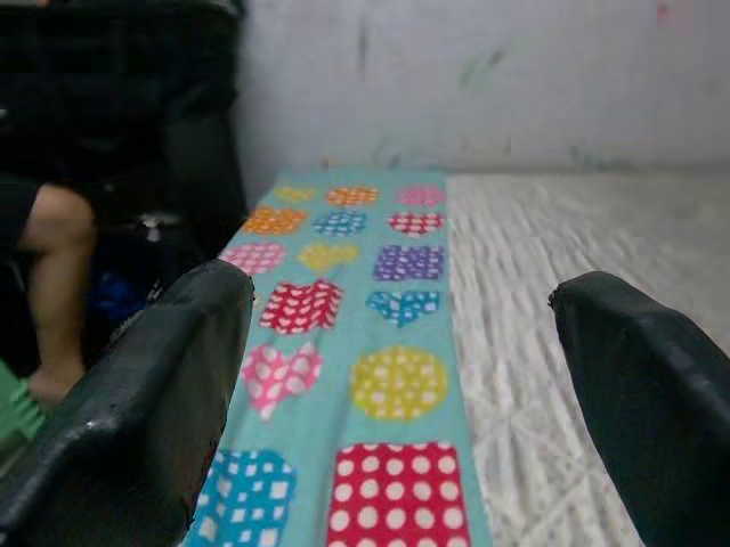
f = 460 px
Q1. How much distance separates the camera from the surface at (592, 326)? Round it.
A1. 9 cm

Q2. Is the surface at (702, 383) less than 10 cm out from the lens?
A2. yes

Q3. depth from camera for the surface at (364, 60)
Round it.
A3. 124 cm

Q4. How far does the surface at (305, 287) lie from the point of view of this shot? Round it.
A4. 82 cm

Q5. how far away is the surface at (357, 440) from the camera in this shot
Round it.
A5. 53 cm

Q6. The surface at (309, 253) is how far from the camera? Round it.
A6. 93 cm

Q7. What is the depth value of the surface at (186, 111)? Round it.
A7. 97 cm

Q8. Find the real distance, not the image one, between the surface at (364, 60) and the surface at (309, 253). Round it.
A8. 62 cm

